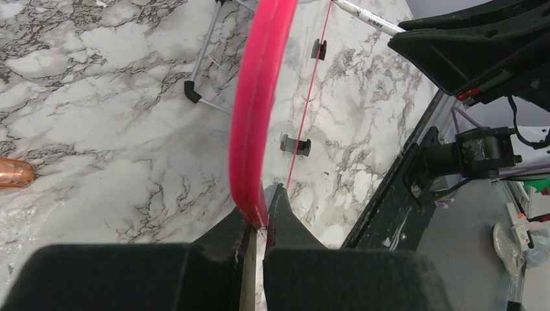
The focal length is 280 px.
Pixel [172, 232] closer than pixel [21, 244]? no
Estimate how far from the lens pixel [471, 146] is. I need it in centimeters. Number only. 48.0
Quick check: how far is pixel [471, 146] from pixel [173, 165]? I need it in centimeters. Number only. 48.3
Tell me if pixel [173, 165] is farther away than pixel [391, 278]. yes
